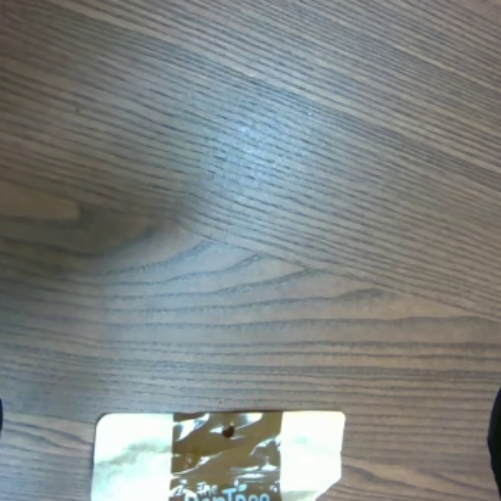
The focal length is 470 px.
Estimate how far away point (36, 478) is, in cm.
26.9
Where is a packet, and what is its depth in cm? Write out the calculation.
Position in the image: (240, 455)
Edges: (94, 456), (339, 456)
Apparent span = 339 − 94 = 245 px
True span ≈ 16.0 cm
Distance = focal length × true span ÷ apparent span = 470 × 16.0 ÷ 245 = 30.7 cm
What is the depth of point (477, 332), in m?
0.323
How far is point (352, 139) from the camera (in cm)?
26.7
